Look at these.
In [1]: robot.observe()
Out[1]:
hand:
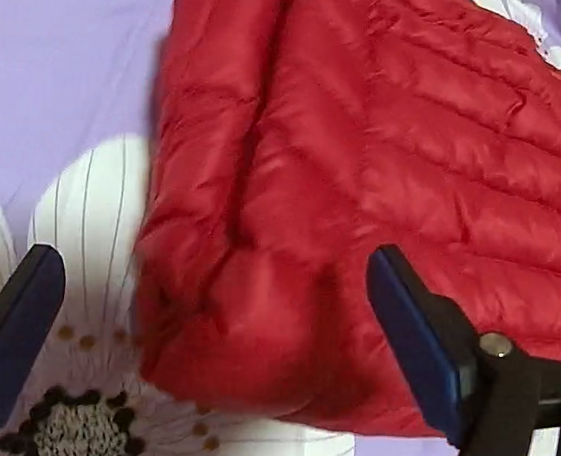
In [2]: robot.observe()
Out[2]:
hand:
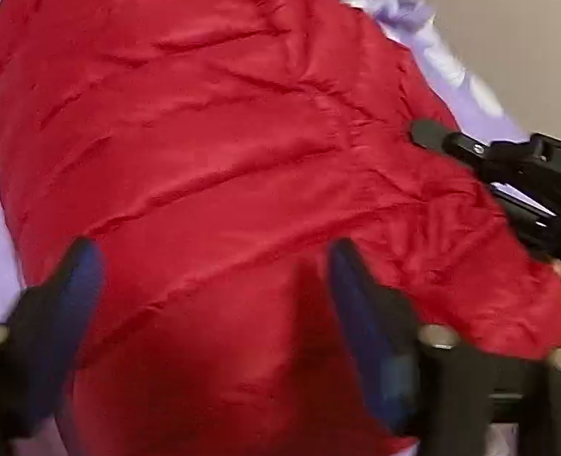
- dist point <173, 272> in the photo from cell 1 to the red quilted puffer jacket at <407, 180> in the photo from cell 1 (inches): 3.5
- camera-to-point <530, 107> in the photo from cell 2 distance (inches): 36.5
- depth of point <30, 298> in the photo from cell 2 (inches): 3.2
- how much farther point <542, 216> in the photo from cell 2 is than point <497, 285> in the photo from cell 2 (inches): 2.4
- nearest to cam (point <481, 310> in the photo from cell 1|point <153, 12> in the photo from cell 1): point <481, 310> in the photo from cell 1
